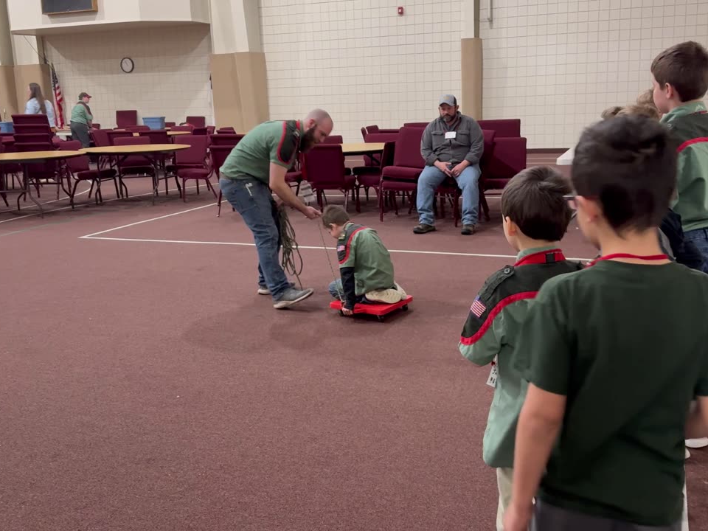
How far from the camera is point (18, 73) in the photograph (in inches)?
682

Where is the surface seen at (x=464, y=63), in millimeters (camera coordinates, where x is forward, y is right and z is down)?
(13936, 2131, -3874)

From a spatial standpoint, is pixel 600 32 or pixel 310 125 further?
pixel 600 32

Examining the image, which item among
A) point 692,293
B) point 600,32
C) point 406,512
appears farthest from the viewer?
point 600,32

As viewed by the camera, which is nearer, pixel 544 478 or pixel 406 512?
pixel 544 478

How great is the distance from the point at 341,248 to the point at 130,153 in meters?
5.97

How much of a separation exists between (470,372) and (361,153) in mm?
5211

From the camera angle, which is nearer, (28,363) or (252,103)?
(28,363)

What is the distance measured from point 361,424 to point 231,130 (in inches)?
346

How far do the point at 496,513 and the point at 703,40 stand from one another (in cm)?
1282

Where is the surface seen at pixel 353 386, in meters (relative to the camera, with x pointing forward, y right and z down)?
(3.41, 0.00, 0.57)

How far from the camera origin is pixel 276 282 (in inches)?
185

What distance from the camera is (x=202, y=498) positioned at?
2.48m

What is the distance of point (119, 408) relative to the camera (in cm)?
326

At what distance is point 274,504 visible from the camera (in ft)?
7.95

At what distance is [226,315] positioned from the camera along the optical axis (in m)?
4.61

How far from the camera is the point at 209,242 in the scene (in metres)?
6.96

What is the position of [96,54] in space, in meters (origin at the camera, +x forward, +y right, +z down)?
(17.15, -6.09, -4.97)

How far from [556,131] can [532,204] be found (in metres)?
13.0

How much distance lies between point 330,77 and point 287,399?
13.0 meters

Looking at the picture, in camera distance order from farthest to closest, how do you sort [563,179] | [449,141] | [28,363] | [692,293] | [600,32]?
[600,32], [449,141], [28,363], [563,179], [692,293]

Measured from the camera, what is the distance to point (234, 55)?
15.6 metres

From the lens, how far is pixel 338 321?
444 cm
